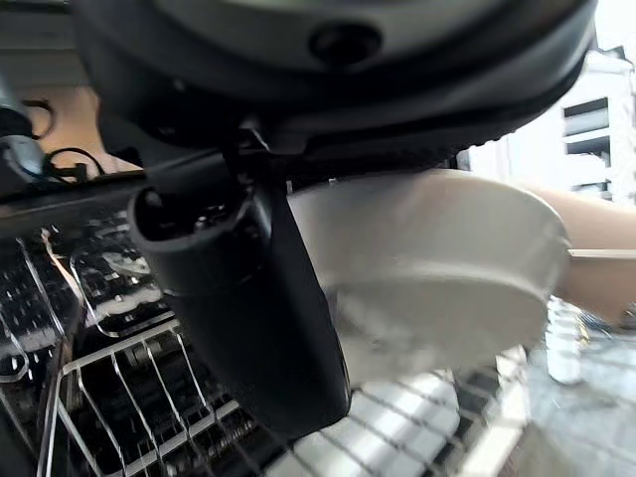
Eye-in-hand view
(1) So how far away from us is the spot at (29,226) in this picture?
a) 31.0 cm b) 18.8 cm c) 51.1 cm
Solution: b
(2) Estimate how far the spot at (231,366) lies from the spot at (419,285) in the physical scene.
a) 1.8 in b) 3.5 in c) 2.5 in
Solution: c
